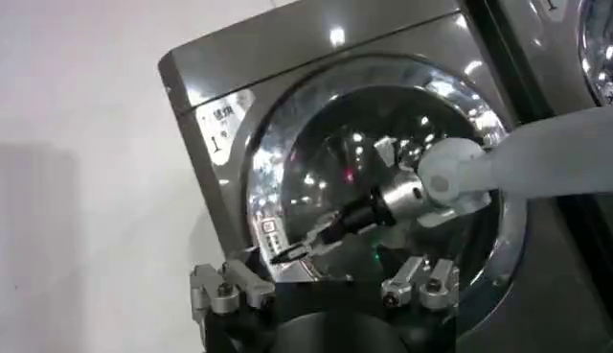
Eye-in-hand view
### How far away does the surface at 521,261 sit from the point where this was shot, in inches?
25.4 in

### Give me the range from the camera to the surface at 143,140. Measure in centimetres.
166.3 cm

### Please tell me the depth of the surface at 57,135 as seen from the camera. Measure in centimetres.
161.6 cm

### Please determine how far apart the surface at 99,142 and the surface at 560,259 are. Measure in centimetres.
192.2 cm

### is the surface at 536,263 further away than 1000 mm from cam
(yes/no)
no

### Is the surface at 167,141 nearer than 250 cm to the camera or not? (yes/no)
yes

